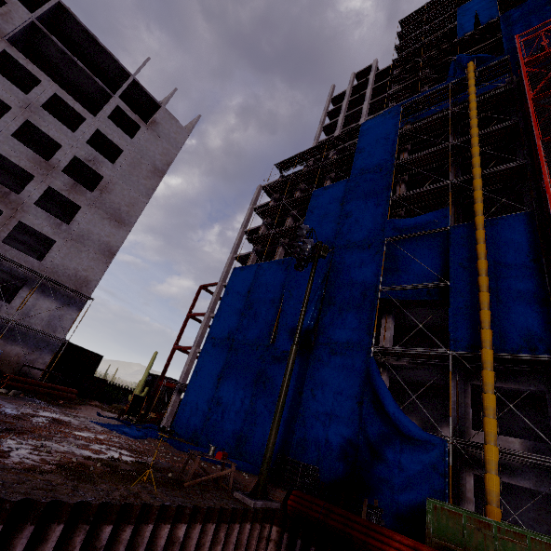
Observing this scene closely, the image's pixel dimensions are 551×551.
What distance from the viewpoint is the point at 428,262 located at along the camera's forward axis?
18.5 metres

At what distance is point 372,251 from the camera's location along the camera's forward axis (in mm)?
21027

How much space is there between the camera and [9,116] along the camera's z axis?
2484 cm

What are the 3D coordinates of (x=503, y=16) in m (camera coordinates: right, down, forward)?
(24.65, -28.02, 32.49)

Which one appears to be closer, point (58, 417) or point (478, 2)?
point (58, 417)

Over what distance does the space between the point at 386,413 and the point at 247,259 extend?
979 inches

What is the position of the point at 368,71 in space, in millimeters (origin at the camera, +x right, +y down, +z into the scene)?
(15887, -34900, 51339)

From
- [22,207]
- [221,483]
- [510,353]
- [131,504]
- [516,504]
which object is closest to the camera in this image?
[131,504]

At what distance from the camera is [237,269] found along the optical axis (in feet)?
100

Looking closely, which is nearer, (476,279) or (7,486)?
(7,486)

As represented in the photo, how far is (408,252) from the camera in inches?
778

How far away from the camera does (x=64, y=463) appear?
26.5ft

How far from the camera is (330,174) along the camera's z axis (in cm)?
3253

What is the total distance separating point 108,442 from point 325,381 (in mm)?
11523

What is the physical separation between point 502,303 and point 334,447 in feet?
36.4

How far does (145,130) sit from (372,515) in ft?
128

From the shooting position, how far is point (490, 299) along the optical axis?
14856mm

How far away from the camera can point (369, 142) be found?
2816 centimetres

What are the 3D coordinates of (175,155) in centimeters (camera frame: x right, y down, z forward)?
(-1216, -1455, 3656)

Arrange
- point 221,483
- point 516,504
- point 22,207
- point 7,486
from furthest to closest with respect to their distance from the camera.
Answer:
point 22,207 > point 516,504 > point 221,483 > point 7,486

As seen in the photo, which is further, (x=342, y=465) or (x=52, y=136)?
(x=52, y=136)

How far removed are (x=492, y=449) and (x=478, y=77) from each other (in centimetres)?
2828

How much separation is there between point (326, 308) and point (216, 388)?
10.8 metres
